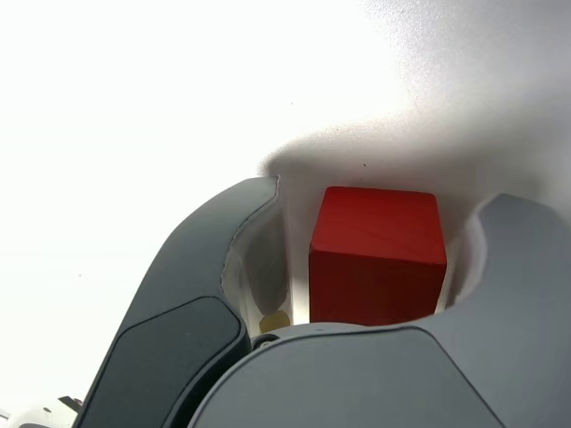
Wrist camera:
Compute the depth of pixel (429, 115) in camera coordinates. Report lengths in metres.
0.120 m.

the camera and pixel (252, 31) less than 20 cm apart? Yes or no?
Yes

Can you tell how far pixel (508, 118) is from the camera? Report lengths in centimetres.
Its depth is about 11.5 cm.

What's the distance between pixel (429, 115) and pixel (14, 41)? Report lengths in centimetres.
Just about 15.9 cm.

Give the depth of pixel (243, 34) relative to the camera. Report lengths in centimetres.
It's about 11.9 cm away.

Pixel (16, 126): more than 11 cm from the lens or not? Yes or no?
Yes

